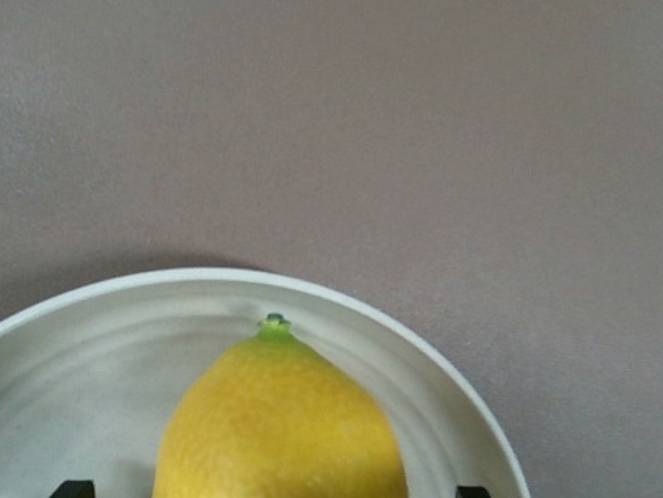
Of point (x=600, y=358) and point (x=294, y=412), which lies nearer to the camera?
point (x=294, y=412)

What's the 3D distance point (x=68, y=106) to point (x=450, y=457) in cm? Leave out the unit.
15.2

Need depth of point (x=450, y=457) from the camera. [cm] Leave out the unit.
18.3

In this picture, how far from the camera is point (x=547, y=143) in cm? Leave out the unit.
21.0

